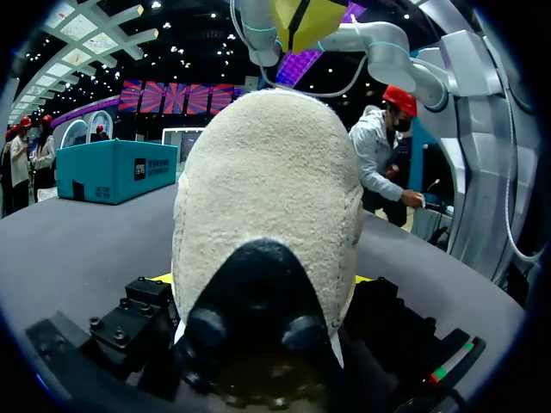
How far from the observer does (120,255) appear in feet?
0.460

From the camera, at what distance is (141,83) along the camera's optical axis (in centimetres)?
340.4

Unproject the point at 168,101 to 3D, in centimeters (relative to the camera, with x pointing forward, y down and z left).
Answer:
(400.5, -302.7, 291.9)

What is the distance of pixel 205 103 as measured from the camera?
14.571ft

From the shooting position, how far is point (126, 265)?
0.129 meters

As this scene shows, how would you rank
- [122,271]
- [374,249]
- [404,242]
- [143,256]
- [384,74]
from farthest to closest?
[384,74]
[404,242]
[374,249]
[143,256]
[122,271]

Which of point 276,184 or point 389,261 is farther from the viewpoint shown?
point 389,261

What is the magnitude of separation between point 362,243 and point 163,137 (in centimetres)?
554.2

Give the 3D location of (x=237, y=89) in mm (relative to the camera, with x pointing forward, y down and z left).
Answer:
(4602, -3522, 980)

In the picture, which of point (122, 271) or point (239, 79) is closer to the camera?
point (122, 271)

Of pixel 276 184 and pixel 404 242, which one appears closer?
pixel 276 184

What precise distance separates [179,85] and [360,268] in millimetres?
5869

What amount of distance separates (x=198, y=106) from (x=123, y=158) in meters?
5.250

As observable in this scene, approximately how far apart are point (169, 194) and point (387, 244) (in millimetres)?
498

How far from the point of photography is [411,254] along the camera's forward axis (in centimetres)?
20.5

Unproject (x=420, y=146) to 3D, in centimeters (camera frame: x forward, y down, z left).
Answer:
(139.1, -64.6, -163.5)

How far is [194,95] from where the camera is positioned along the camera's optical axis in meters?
4.239

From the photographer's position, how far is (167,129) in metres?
4.267

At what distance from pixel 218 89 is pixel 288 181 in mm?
5779

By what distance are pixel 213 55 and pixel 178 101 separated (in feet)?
5.455

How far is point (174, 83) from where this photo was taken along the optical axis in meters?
3.848

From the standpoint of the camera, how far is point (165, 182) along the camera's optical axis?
537 millimetres

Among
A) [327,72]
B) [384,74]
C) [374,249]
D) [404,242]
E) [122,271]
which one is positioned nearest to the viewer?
[122,271]
